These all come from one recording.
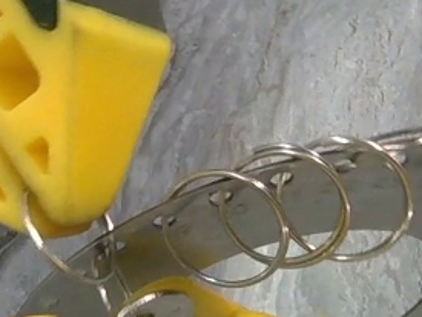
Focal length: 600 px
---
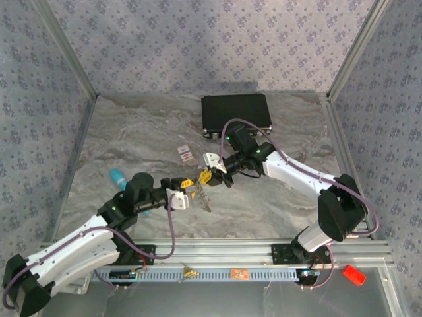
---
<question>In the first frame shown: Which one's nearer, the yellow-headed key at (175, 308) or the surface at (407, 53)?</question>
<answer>The yellow-headed key at (175, 308).</answer>
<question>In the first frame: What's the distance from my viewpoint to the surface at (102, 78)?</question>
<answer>Approximately 9.7 centimeters.</answer>
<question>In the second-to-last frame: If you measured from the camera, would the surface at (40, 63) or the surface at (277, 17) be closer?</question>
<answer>The surface at (40, 63).</answer>
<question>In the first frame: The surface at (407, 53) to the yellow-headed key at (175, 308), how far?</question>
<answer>Approximately 23.0 centimeters.</answer>
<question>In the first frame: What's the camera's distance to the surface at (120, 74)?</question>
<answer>Approximately 10.1 centimeters.</answer>
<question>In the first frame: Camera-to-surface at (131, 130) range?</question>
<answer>Approximately 11.0 centimeters.</answer>
